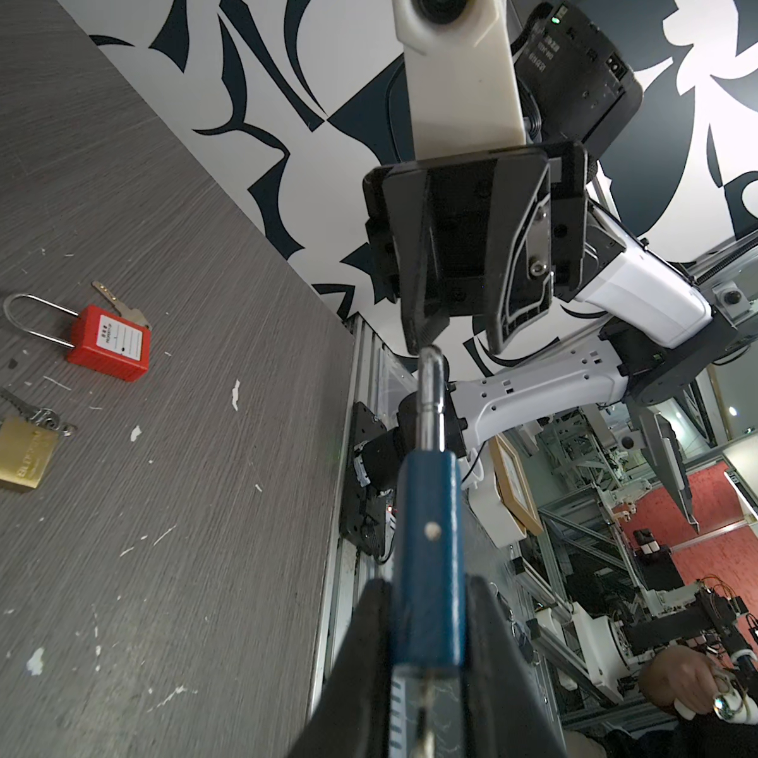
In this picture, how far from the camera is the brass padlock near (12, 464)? That's 23.5 cm.
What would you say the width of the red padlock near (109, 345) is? I'd say 3.5 cm.
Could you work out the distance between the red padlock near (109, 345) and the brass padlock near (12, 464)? I get 9.6 cm.
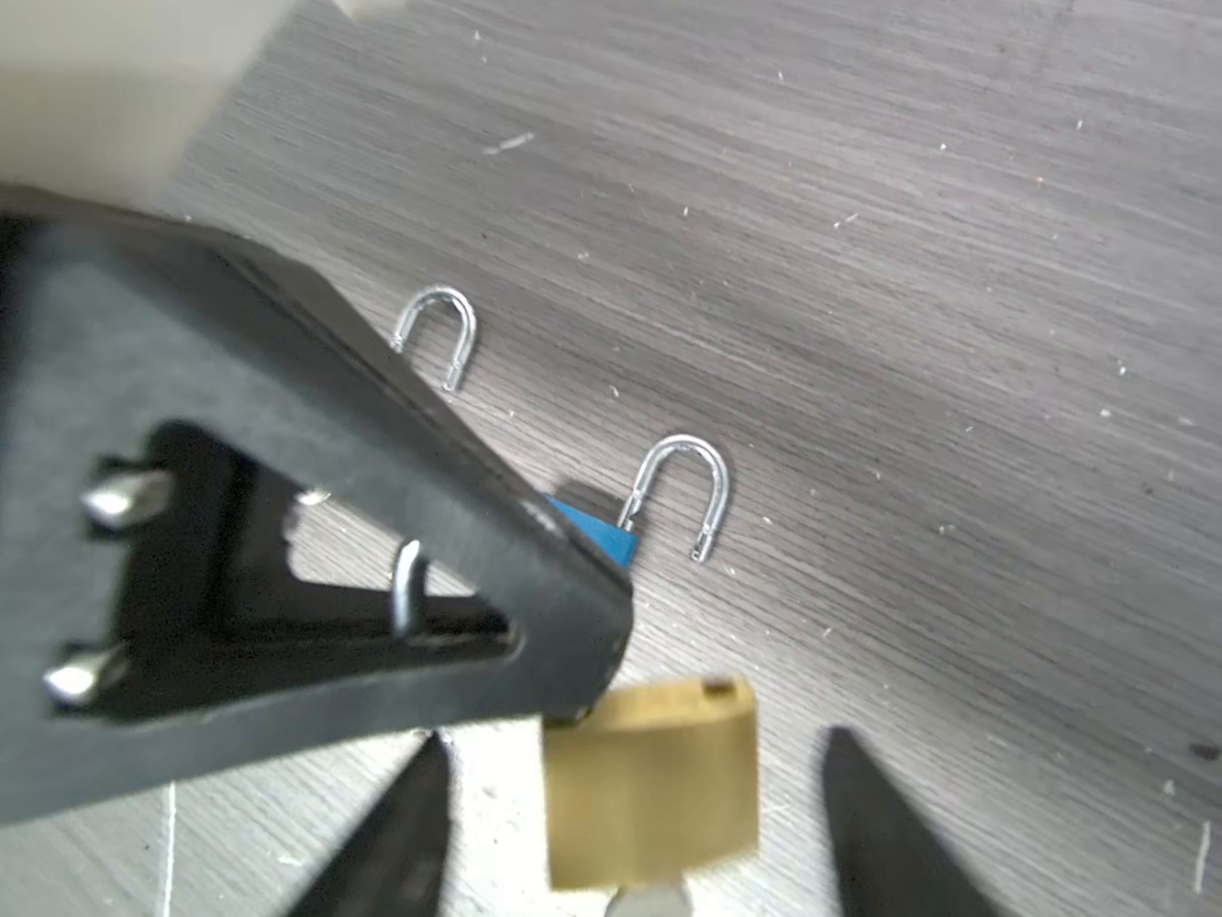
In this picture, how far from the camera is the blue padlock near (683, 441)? That's 21.1 cm.
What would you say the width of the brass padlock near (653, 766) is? I'd say 3.2 cm.
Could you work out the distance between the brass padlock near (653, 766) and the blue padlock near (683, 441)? I get 12.7 cm.
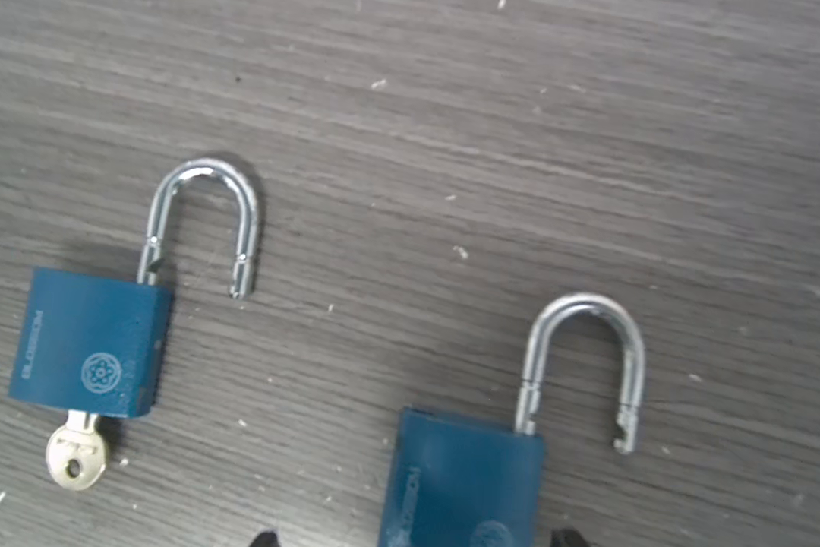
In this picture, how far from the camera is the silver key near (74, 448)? That's 14.4 cm.
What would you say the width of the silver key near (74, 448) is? I'd say 1.8 cm.
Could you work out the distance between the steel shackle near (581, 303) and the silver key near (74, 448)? I get 14.6 cm.
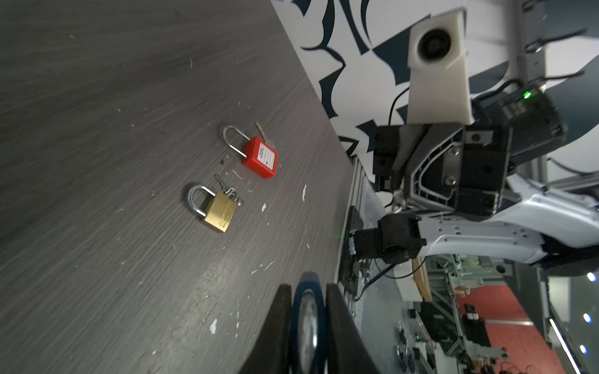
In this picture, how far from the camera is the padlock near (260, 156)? That's 28.7 cm.
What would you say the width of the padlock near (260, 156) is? I'd say 3.3 cm.
